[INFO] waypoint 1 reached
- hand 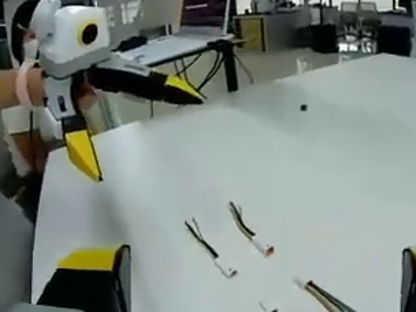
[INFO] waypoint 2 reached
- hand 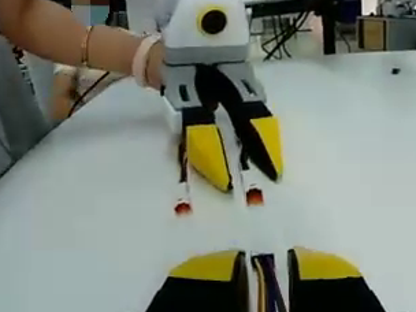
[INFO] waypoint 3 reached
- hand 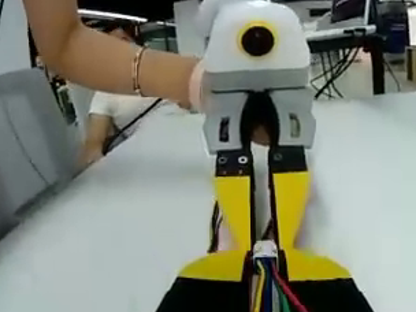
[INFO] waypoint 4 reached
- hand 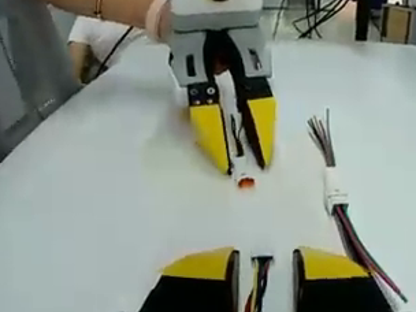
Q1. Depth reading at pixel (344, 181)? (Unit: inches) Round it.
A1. 7

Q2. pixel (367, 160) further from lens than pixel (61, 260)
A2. yes

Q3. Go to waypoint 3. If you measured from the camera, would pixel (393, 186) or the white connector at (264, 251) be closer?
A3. white connector at (264, 251)

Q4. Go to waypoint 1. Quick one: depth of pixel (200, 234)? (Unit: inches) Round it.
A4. 13

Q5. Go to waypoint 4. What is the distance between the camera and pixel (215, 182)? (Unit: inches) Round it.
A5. 7

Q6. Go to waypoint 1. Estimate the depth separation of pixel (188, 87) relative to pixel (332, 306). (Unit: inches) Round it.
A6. 4

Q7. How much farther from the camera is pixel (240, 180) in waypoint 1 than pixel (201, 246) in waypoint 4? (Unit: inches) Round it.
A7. 10

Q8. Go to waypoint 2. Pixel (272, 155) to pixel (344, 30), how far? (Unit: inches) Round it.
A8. 219

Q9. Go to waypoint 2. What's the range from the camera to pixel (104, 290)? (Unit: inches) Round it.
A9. 5

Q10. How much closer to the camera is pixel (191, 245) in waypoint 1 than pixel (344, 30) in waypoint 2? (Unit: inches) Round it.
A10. 169

